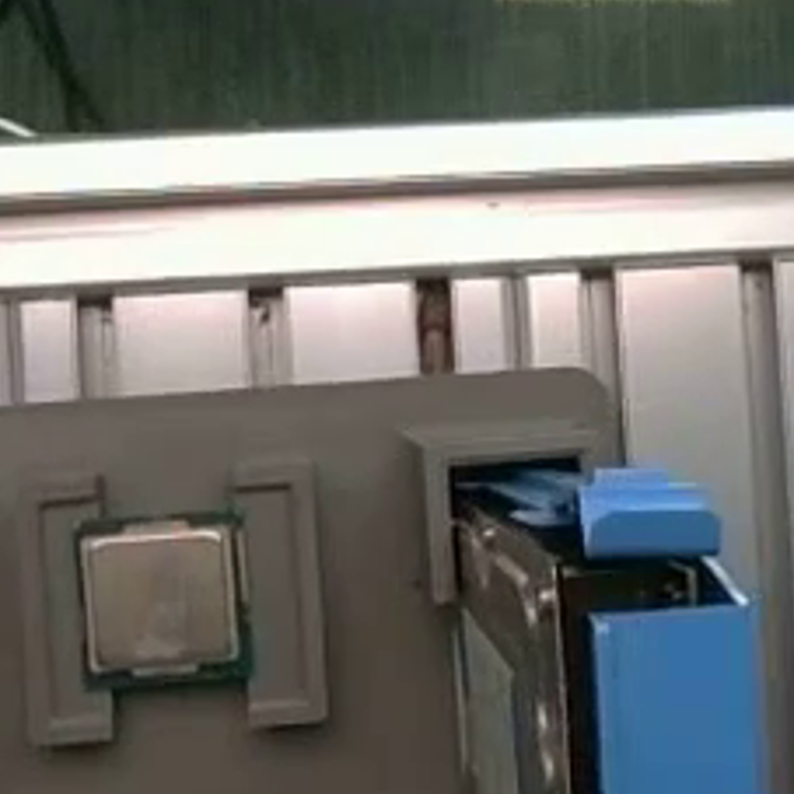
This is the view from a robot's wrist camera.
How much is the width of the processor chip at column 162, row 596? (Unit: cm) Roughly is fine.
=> roughly 3 cm
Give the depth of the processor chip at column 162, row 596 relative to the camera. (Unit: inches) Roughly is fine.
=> 12 in, roughly.
